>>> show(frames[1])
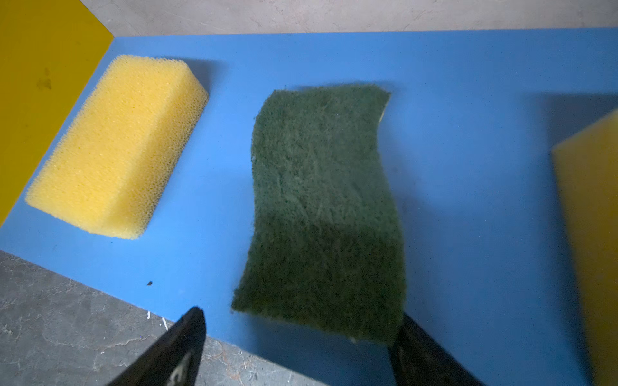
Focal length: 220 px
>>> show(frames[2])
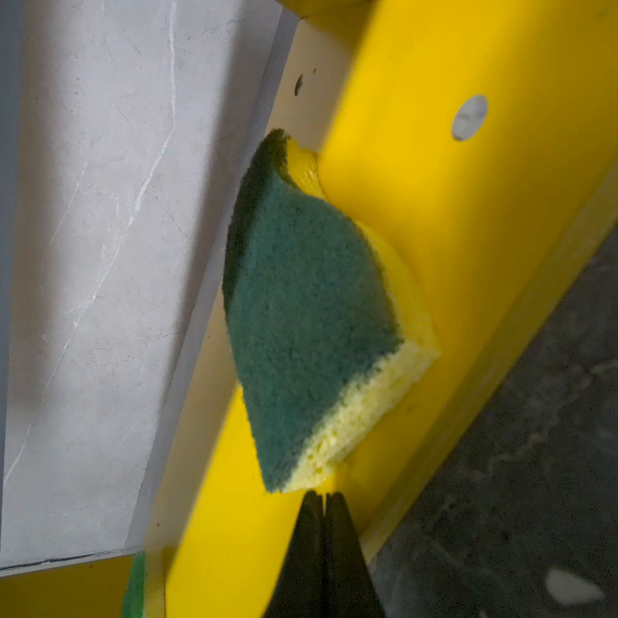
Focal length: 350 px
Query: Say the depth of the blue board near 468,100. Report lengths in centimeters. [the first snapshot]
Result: 12
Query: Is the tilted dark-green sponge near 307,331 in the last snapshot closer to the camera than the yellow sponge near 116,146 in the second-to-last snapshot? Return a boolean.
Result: True
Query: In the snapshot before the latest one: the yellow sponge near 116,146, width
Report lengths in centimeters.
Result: 7
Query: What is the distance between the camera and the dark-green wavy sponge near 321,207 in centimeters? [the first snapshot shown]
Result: 10
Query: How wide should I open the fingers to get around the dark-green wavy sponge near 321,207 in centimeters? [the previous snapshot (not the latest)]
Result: 7
